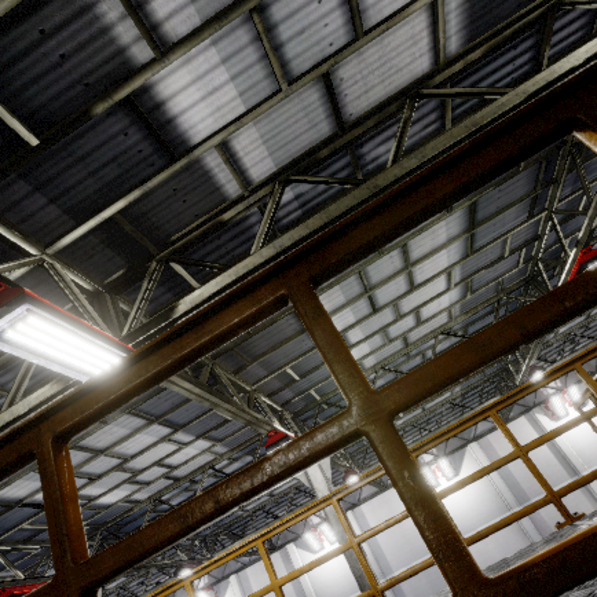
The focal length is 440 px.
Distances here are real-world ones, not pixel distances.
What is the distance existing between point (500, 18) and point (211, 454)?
11.1 m

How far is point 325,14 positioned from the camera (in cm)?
476

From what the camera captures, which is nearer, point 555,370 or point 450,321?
point 555,370

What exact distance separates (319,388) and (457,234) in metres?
5.40

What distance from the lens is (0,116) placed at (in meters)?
4.09

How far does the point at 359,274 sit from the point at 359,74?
12.0 ft

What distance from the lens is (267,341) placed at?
8899 mm

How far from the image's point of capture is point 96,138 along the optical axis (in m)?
4.65

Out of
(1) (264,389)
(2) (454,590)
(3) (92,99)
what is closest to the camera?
(2) (454,590)

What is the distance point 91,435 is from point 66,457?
8.17 m

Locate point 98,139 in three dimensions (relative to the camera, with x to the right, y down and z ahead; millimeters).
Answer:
(-2010, -1567, 4665)

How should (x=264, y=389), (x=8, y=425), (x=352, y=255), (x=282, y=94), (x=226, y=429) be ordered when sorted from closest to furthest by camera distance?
1. (x=352, y=255)
2. (x=282, y=94)
3. (x=8, y=425)
4. (x=264, y=389)
5. (x=226, y=429)

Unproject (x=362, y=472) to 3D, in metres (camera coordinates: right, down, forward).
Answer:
(2.74, 7.47, 18.06)

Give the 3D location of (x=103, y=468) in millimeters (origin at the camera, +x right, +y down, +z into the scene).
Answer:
(-4573, 4009, 9982)

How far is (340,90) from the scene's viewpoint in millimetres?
5451

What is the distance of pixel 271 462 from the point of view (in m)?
1.16

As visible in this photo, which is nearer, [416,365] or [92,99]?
[92,99]

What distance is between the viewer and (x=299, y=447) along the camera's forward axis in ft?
3.78

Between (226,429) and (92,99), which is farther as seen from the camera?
(226,429)

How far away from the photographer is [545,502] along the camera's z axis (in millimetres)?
4095

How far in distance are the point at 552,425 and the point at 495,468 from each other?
22.6 metres

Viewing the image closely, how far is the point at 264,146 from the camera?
18.2ft

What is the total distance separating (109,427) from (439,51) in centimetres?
843
